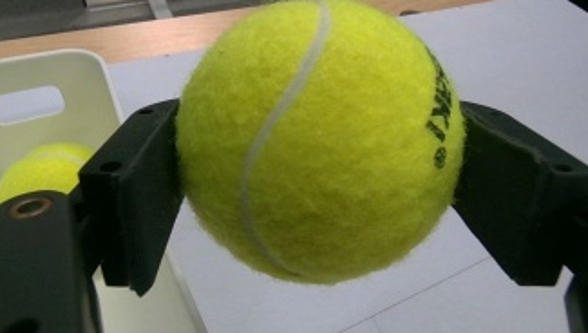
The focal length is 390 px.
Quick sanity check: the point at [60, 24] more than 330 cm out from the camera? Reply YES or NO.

NO

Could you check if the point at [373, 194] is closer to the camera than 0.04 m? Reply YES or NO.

NO

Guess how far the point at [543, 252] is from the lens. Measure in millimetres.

82 mm

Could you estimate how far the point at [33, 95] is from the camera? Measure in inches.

13.0 in

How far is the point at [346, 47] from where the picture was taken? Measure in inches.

3.1 in

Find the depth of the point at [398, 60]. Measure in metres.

0.082 m

